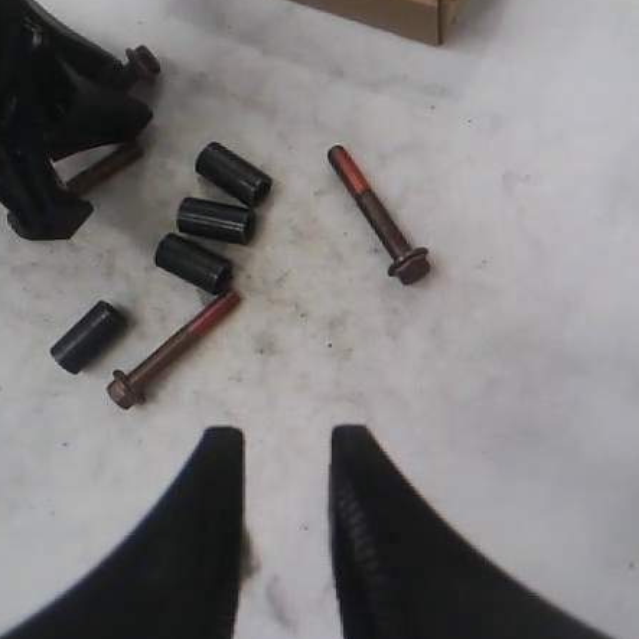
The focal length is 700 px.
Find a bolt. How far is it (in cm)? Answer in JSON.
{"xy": [411, 266], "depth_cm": 31.2}
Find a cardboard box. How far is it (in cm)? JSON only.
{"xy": [411, 2], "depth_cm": 31.0}
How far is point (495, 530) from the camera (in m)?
0.301
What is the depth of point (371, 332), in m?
0.326
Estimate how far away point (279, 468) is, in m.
0.323
